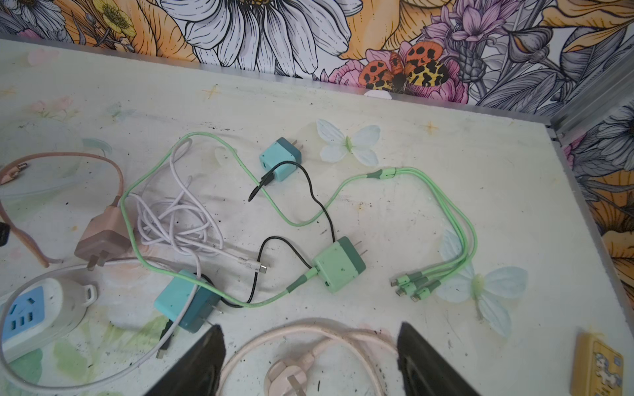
In a sideways sweep starting at the far left edge of the camera view, does the gripper line up with the teal charger near column 170, row 301 after or before its current spot? Return JSON. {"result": "before"}
A point one quarter of the way from the green charger near column 340, row 264 toward the teal charger near column 170, row 301 lies on which side of the green charger near column 340, row 264, right or left? Return JSON. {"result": "left"}
